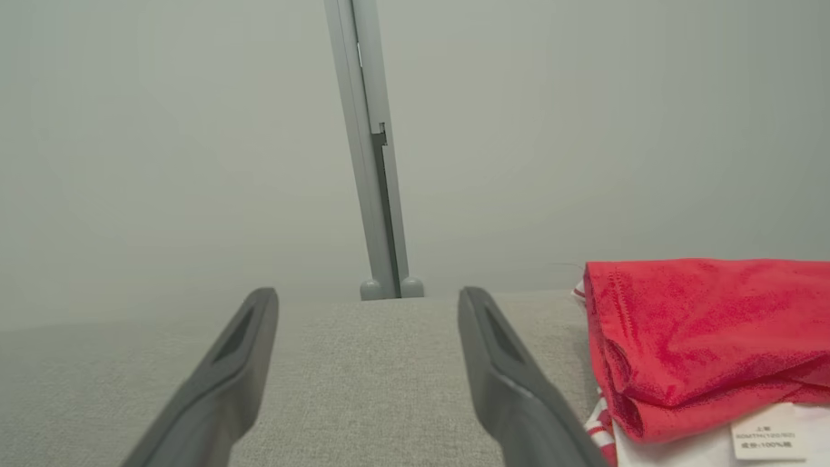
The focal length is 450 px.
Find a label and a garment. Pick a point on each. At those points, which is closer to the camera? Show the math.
Label: pixel (765, 434), depth ≈ 18.9 cm
Garment: pixel (725, 337), depth ≈ 22.1 cm
Compare the depths: 18.9 < 22.1
Closer: label
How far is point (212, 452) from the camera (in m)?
0.07
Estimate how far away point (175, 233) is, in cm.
80.9
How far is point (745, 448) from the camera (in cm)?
18.8
